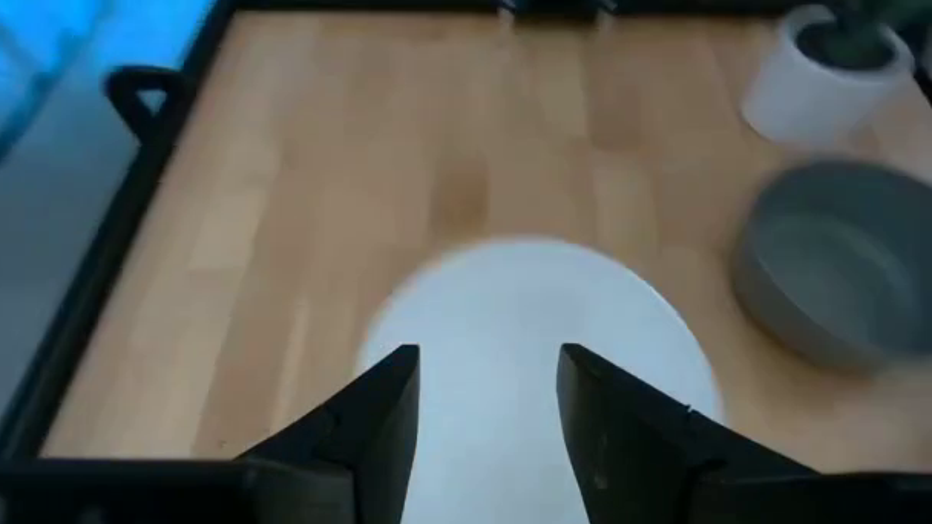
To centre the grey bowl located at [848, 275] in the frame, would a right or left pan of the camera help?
Right

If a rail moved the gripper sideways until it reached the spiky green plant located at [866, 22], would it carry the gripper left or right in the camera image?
Right

